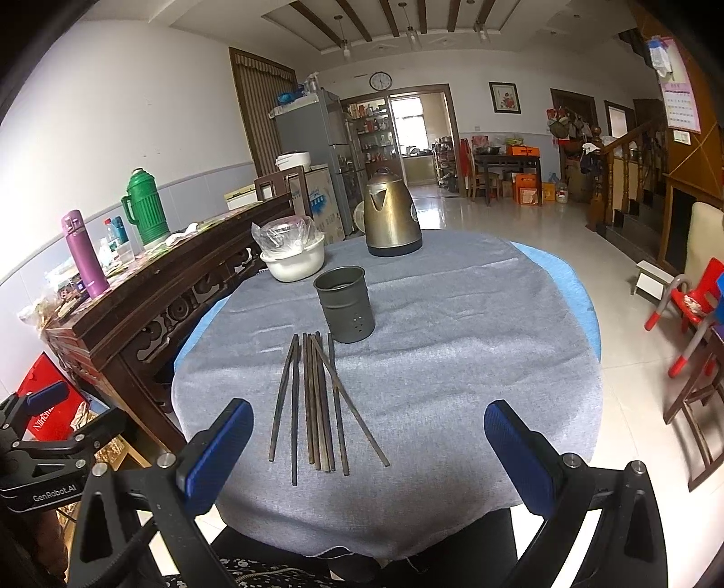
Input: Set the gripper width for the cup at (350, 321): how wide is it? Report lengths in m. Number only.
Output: 0.073
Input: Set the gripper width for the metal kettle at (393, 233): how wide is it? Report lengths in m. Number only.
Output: 0.140
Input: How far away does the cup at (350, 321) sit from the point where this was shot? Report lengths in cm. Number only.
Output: 42.8
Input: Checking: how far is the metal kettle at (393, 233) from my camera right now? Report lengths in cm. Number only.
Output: 70.2
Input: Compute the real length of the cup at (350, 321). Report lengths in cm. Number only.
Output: 12.8
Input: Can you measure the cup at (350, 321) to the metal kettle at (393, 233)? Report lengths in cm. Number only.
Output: 36.8
